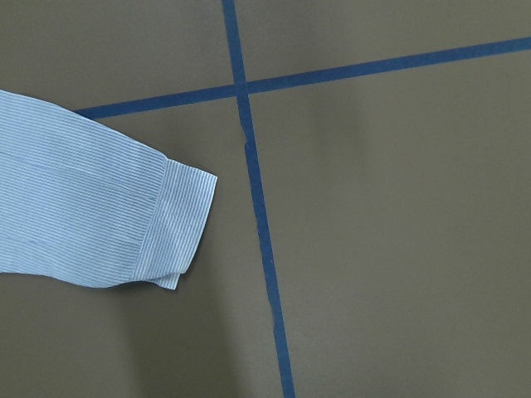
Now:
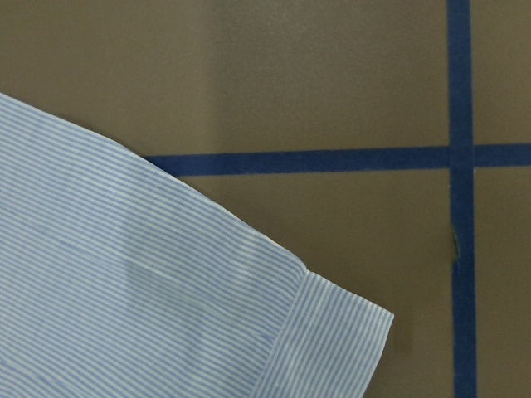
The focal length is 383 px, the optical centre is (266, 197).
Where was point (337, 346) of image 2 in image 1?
[189, 196]
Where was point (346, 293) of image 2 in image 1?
[189, 167]
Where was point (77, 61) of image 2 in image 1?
[25, 62]
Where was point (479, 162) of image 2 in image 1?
[250, 90]
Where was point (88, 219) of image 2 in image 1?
[45, 149]
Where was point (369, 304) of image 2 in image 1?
[202, 172]
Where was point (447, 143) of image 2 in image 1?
[233, 83]
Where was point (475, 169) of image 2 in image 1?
[249, 95]
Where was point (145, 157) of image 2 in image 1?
[73, 110]
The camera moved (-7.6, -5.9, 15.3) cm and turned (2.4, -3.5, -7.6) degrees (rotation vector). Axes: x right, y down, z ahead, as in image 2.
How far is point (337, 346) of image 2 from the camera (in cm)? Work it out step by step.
Same point in image 1: (189, 196)
Lens distortion: small
Without the rotation = (189, 196) rotated by (-2.4, 3.5, 7.6) degrees = (213, 203)
Shift in y = 203 - 346 = -143 px
Pixels from centre = 203 - 197 = 6 px
Depth = (focal length * move down - pixels from centre * move ahead) / shift = (383 * (-5.9) - 6 * 15.3) / (-143) = (-2259.7 - 91.8) / (-143) = -2351.5 / (-143) = 16.4 cm
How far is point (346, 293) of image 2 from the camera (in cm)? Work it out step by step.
Same point in image 1: (189, 167)
Lens distortion: small
Without the rotation = (189, 167) rotated by (-2.4, 3.5, 7.6) degrees = (217, 175)
Shift in x = 217 - 346 = -129 px
Pixels from centre = 217 - 266 = -49 px
Depth = (focal length * move right - pixels from centre * move ahead) / shift = (383 * (-7.6) - (-49) * 15.3) / (-129) = (-2910.8 - (-749.7)) / (-129) = -2161.1 / (-129) = 16.8 cm
